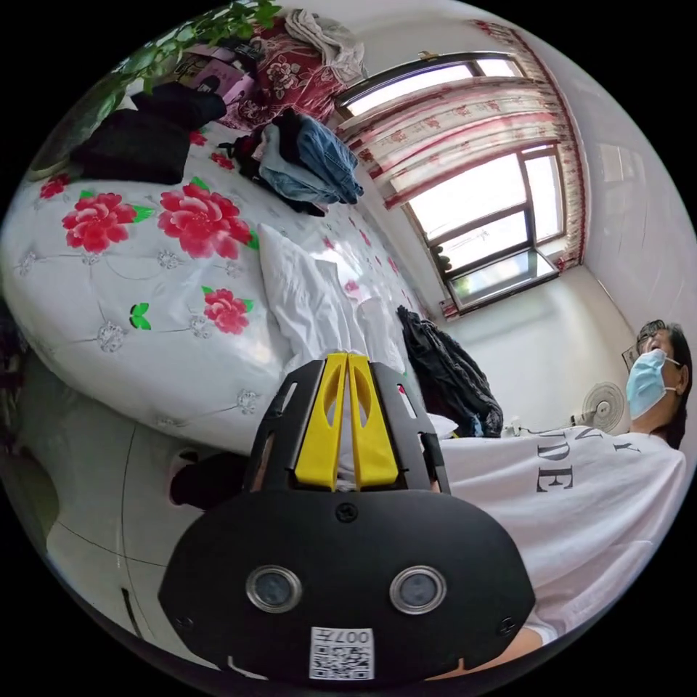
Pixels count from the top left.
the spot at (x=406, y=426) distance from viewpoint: 7.8 cm.
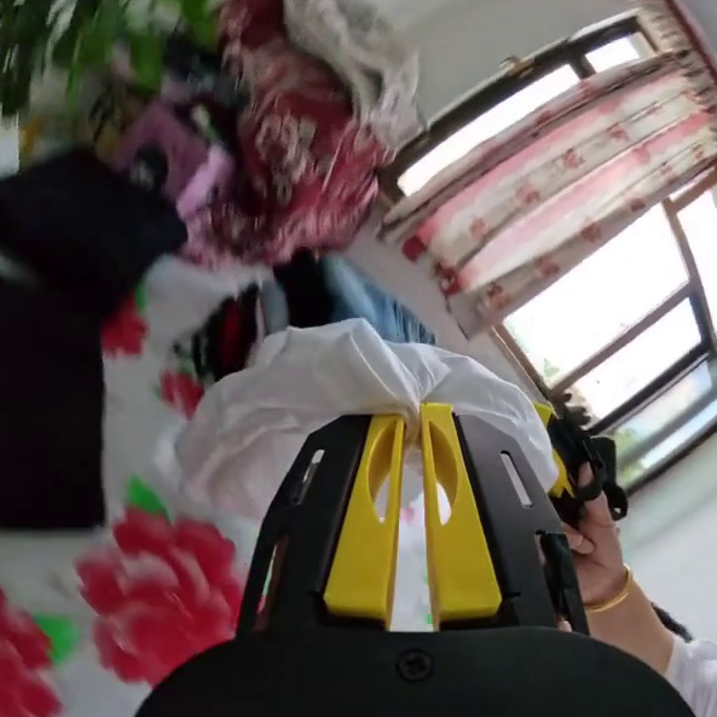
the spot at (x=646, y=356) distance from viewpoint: 183.4 cm.
